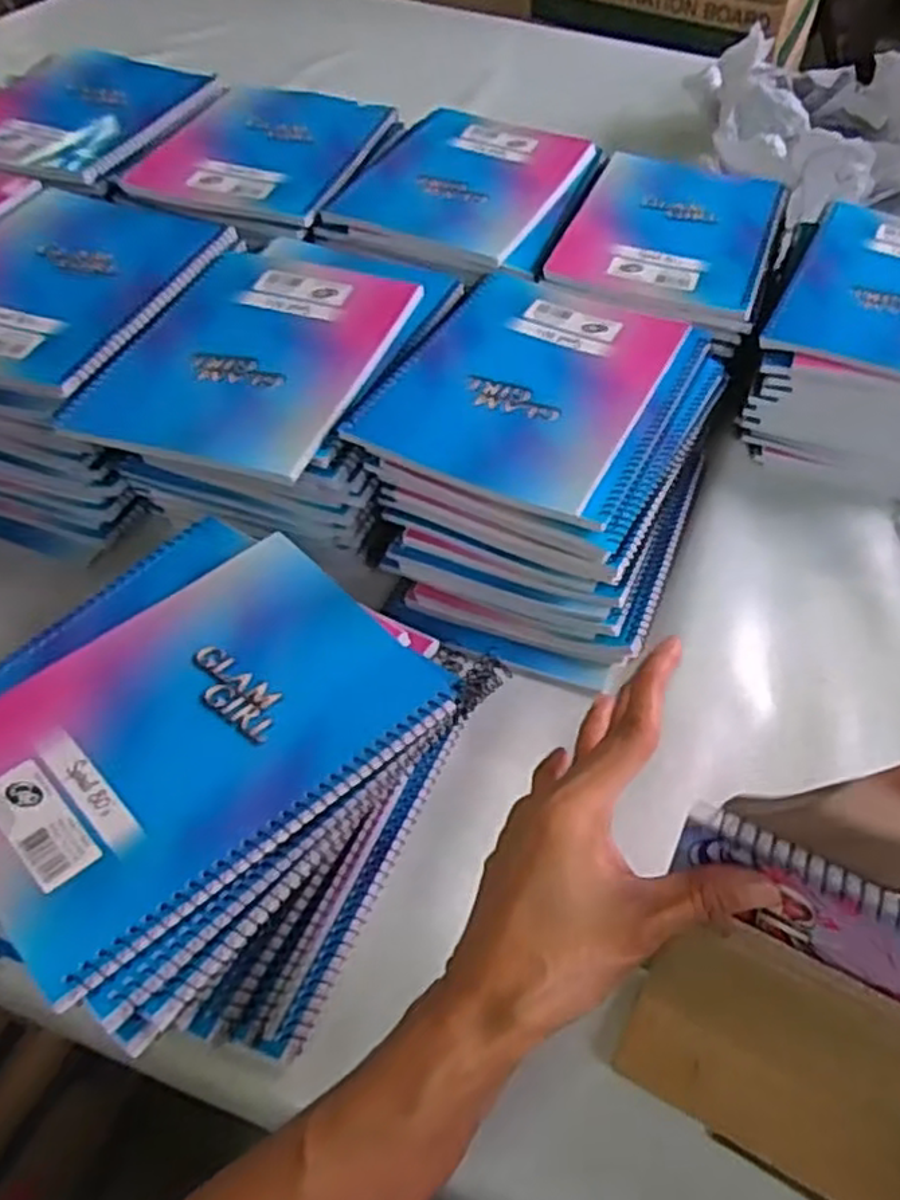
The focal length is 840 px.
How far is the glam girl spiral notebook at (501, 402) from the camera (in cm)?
51.7
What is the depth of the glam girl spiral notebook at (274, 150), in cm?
68.7
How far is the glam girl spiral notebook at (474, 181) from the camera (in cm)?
67.2
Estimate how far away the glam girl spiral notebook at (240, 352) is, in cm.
52.0
